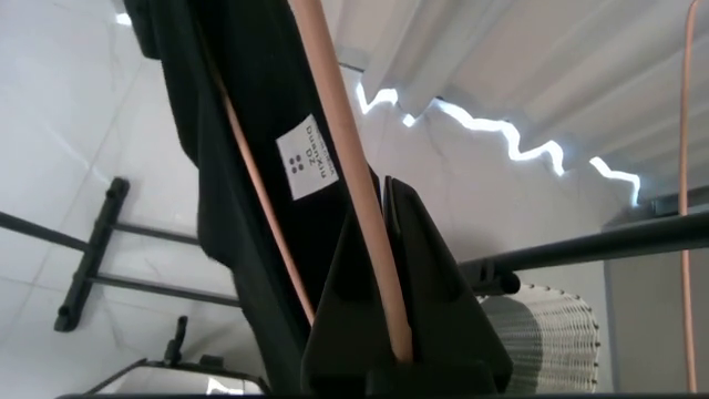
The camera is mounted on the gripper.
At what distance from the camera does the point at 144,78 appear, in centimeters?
109.1 cm
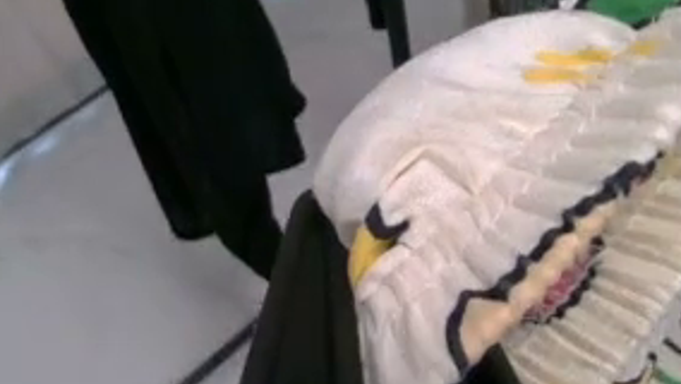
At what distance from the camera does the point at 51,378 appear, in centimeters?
120.4 cm
